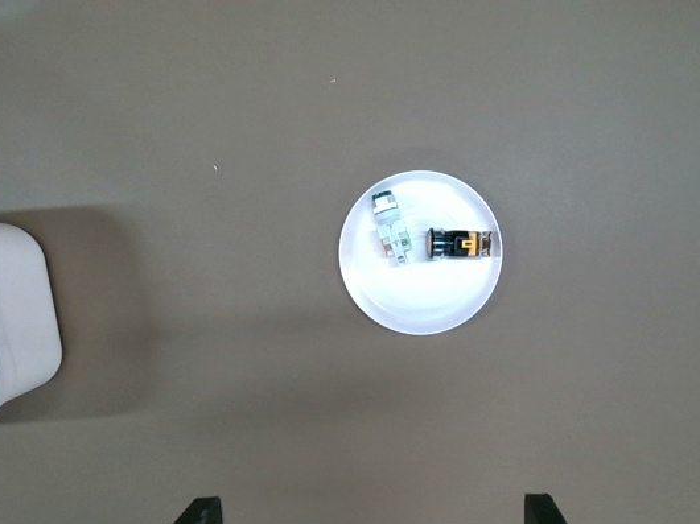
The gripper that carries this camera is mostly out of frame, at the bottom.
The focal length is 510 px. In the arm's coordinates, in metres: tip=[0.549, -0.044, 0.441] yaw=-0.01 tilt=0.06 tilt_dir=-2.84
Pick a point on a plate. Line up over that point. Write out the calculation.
Plate: at (425, 296)
Spot straight below the gripper: (416, 319)
Gap right in the picture ≈ 0.011 m
Gap up in the picture ≈ 0.026 m
Picture right, in the arm's axes = (cos(yaw), sin(yaw)) = (cos(-0.01), sin(-0.01)) = (1.000, -0.010)
Picture up, in the arm's axes = (-sin(yaw), cos(yaw)) = (0.010, 1.000)
Move = gap right × picture right + gap up × picture up = 0.011 × (1.000, -0.010) + 0.026 × (0.010, 1.000) = (0.011, 0.026) m
Goal = tip + move = (0.549, -0.044) + (0.011, 0.026) = (0.560, -0.018) m
Distance to move = √(0.011² + 0.026²) = 0.028 m
Lined up to begin with (within 0.02 m)? 0.028 ≥ 0.02, so no
